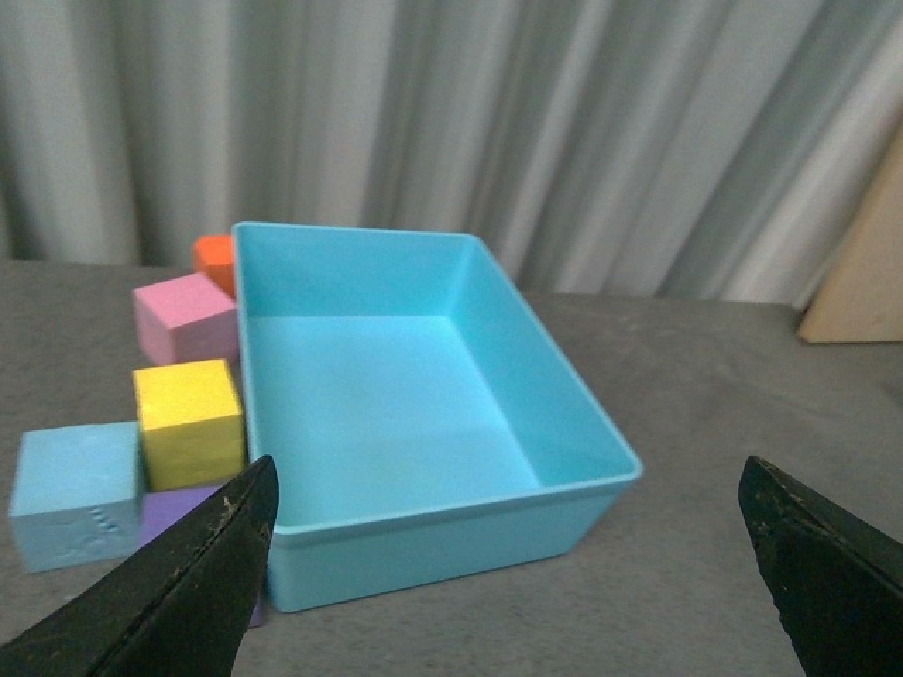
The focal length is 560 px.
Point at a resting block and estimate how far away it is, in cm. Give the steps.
Position in the image: (79, 480)
Endpoints: (69, 428), (82, 563)
Size in the image = √((82 − 69)² + (563 − 428)²) = 136 px
Real size ≈ 8.2 cm
Depth = focal length × real size ÷ size in the image = 560 × 8.2 ÷ 136 = 33.8 cm
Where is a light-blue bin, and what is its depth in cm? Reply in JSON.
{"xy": [440, 444], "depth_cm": 48.9}
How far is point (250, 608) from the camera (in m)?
0.090
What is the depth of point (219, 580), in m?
0.078
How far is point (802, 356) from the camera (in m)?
0.838
